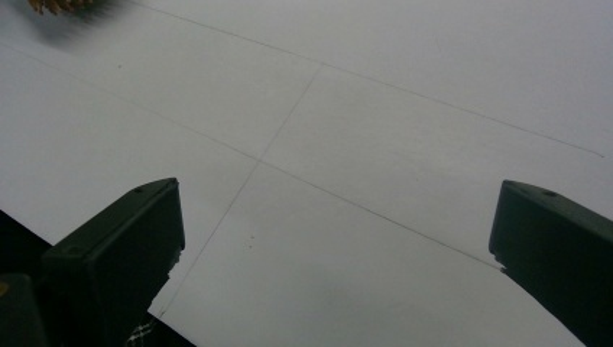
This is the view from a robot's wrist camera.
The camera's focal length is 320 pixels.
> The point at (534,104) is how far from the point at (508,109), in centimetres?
1.8 cm.
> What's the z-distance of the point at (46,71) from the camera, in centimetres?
26.7 cm.
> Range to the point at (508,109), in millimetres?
210 mm.
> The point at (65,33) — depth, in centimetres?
28.5 cm.
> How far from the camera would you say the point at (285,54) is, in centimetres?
24.9 cm.
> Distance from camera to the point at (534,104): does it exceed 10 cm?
Yes.
